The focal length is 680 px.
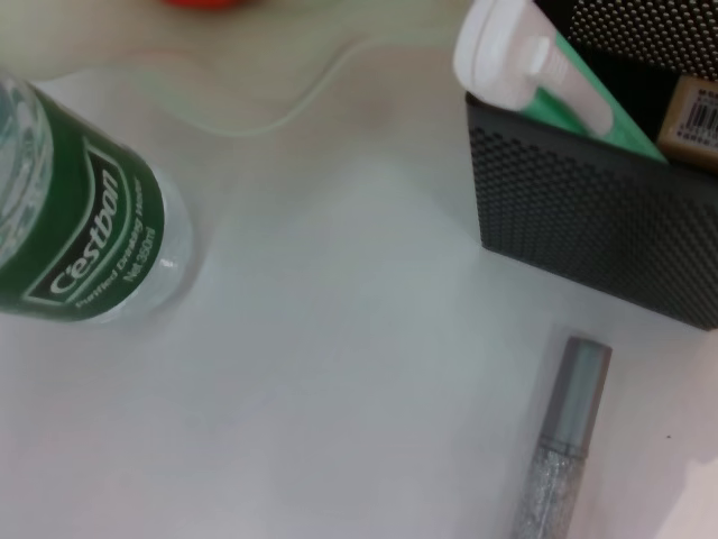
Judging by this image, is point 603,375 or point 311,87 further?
point 311,87

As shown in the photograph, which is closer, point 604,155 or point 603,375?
point 604,155

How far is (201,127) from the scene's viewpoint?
0.794ft

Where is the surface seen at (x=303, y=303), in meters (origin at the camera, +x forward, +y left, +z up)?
(0.223, 0.021, -0.011)

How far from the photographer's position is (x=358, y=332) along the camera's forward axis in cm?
21.8

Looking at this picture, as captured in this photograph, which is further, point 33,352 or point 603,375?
point 33,352

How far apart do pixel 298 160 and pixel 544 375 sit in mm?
107

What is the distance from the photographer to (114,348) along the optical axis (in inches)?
9.21

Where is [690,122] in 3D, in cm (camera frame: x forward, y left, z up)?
(19.5, -9.2, 4.2)

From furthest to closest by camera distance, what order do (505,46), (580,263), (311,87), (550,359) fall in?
(311,87) > (550,359) > (580,263) > (505,46)

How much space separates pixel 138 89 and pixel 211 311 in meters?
0.088

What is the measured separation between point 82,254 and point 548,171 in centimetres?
11.7

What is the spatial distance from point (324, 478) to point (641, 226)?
0.413ft

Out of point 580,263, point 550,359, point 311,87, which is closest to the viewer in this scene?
point 580,263

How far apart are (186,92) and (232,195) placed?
3.7 centimetres

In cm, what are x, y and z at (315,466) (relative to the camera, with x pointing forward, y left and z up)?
(21.3, 1.6, -6.1)

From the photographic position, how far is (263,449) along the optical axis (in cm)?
21.7

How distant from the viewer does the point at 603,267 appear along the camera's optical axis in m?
0.179

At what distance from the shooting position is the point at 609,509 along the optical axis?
195mm

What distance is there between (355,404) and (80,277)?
0.089m

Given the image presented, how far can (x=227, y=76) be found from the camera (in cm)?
24.1

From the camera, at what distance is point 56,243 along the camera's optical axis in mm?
163

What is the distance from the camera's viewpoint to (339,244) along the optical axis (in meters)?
0.225
